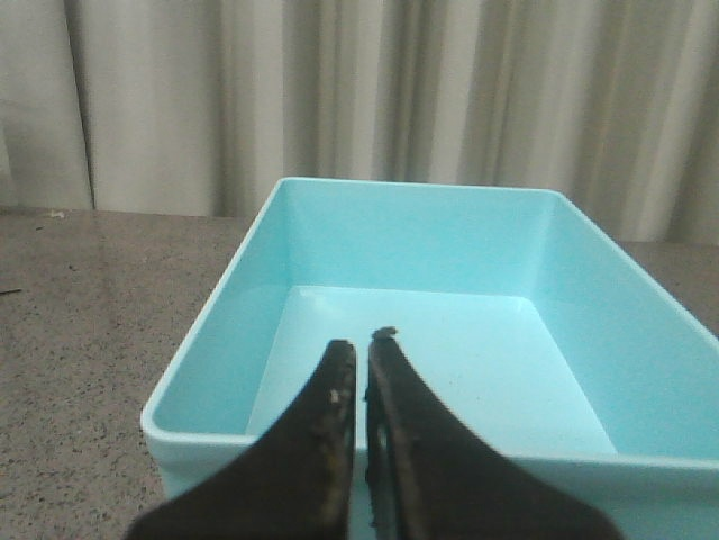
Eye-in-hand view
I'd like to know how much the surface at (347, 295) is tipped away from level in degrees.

2

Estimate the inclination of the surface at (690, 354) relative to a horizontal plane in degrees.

86

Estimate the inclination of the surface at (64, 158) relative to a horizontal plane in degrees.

87

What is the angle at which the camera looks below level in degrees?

25

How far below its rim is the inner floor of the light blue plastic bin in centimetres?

10

